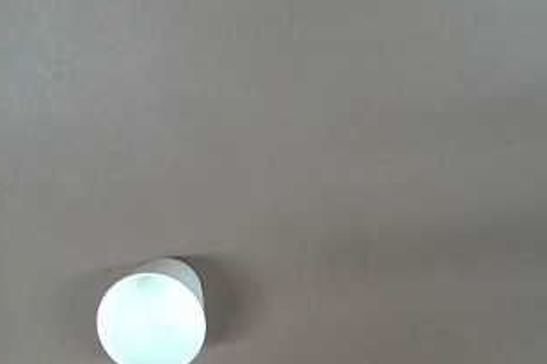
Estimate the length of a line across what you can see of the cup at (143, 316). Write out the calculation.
Physical size ≈ 7.3 cm
Opposite edges: (98, 316), (205, 316)
Size in the image = 205 - 98 = 107 px
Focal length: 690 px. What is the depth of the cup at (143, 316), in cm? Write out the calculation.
Distance = focal length · physical size / size in the image = 690 · 7.3 / 107 = 47.1 cm
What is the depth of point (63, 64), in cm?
51.7
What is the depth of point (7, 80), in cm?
52.2
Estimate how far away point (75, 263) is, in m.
0.56
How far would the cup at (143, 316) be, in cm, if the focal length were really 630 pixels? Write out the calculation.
Distance = focal length · physical size / size in the image = 630 · 7.3 / 107 = 43.0 cm
